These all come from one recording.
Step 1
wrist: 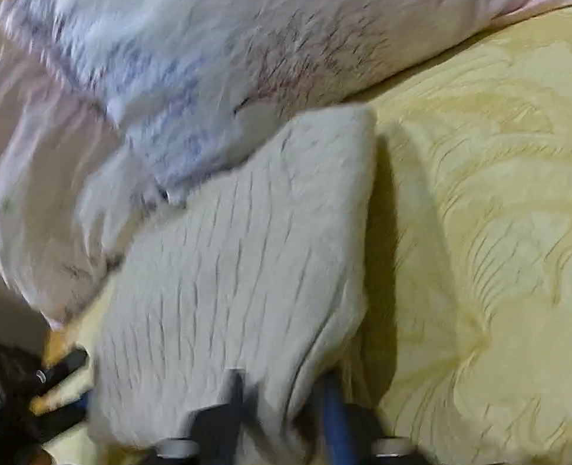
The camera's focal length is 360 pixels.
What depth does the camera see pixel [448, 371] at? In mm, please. 129 mm.
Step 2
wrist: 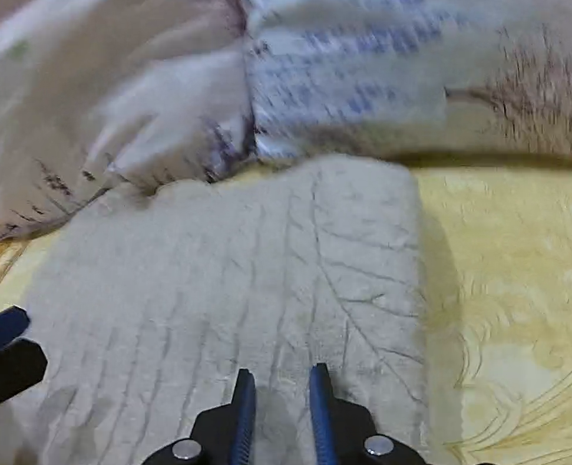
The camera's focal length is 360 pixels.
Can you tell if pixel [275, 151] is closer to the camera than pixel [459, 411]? Nope.
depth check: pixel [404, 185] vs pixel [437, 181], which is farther Pixel [437, 181].
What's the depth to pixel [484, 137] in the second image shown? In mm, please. 225 mm.
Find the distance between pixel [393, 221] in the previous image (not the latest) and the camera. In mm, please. 197 mm.
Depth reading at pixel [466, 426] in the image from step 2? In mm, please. 121 mm.
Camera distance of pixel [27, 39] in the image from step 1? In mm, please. 318 mm.
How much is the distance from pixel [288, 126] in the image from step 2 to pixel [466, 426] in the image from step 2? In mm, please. 226 mm.
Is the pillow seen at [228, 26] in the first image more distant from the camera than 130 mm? Yep.
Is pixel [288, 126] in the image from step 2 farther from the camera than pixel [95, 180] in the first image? Nope.
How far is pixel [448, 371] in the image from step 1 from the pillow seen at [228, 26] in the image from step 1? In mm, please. 269 mm.
